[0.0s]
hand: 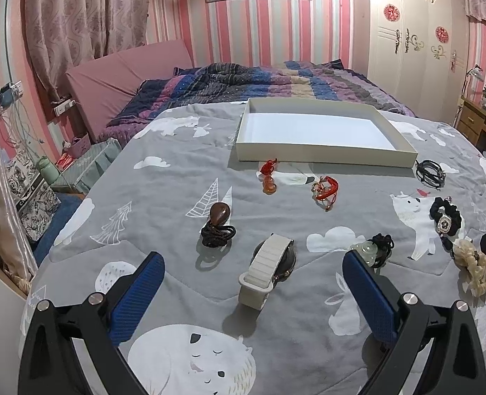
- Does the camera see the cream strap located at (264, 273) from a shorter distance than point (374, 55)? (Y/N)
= Y
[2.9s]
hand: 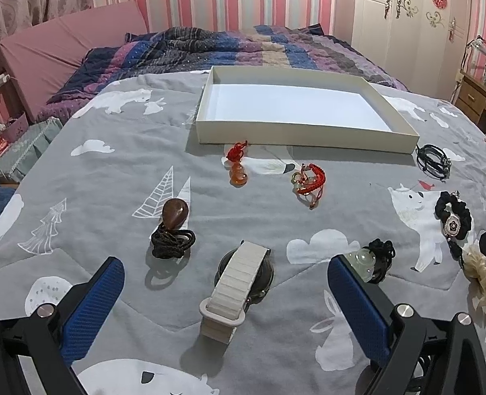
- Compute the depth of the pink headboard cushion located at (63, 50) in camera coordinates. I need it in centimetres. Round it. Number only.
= 112
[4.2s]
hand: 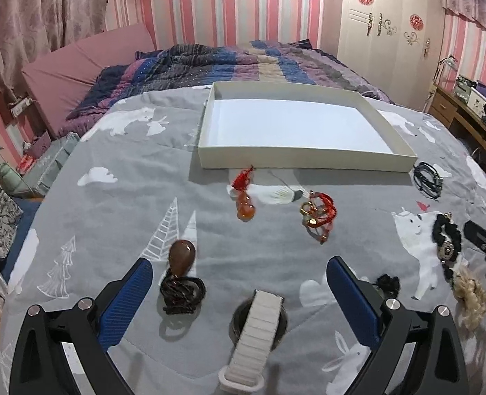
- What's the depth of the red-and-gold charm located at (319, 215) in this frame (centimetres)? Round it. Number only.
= 22
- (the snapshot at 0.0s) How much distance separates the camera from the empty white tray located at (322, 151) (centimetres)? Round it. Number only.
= 32
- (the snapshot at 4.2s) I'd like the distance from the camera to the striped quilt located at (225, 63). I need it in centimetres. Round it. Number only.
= 134
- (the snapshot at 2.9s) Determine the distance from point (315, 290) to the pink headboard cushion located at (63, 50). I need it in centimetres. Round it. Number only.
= 188
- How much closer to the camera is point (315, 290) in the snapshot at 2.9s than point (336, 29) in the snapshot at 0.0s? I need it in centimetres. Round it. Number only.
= 178
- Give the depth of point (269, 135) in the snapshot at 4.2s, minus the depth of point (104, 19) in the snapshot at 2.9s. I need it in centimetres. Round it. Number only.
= -120
